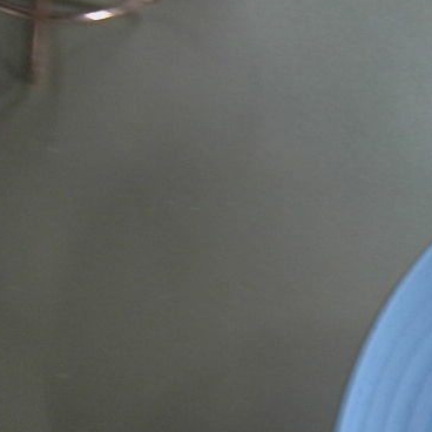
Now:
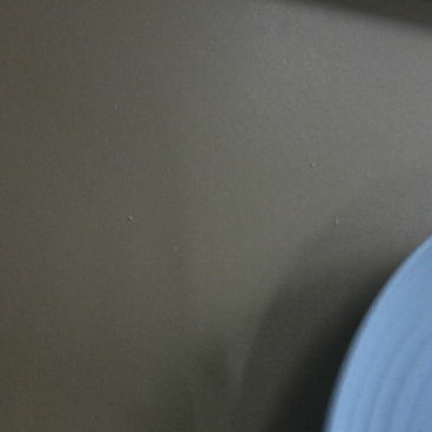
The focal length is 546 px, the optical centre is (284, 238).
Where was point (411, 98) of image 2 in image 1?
out of view
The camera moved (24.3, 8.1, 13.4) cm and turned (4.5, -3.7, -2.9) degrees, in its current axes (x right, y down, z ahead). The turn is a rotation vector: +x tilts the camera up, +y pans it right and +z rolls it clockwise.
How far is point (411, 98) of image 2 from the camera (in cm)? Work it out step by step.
Match in image 1: out of view, so can't triangulate
Estimated depth ≈ 22.9 cm
